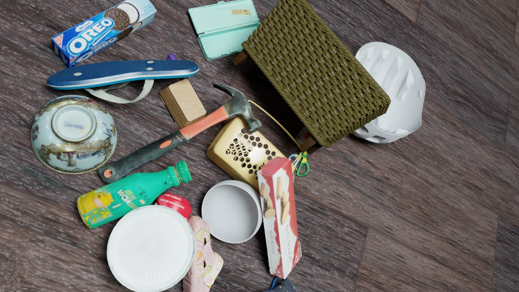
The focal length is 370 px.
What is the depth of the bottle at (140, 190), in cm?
72.0
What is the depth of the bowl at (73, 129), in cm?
71.1
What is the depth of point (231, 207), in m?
0.770
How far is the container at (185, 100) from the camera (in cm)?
83.2
